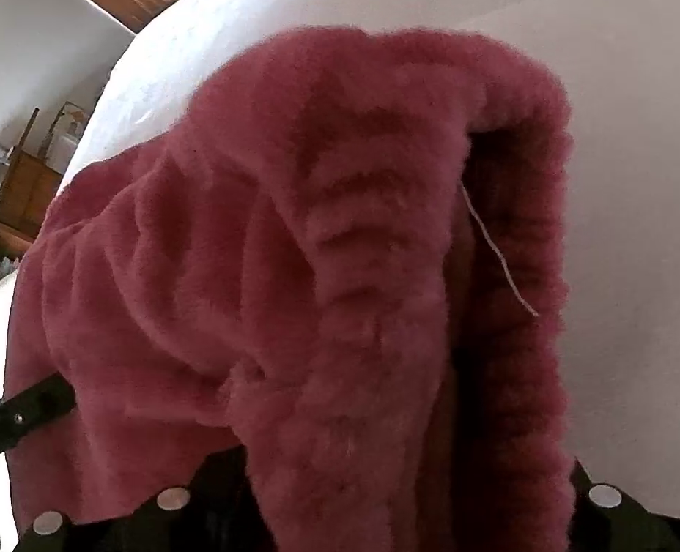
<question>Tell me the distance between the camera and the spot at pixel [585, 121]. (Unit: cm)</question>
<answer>17.8 cm</answer>
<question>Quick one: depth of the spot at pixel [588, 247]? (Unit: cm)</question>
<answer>16.2 cm</answer>
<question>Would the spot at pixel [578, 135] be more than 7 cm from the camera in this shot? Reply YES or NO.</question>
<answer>YES</answer>
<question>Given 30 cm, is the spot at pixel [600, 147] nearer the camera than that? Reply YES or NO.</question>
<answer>YES</answer>
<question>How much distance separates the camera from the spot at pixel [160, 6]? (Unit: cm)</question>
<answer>281.8 cm</answer>
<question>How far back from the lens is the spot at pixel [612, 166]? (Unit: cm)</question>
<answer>16.5 cm</answer>
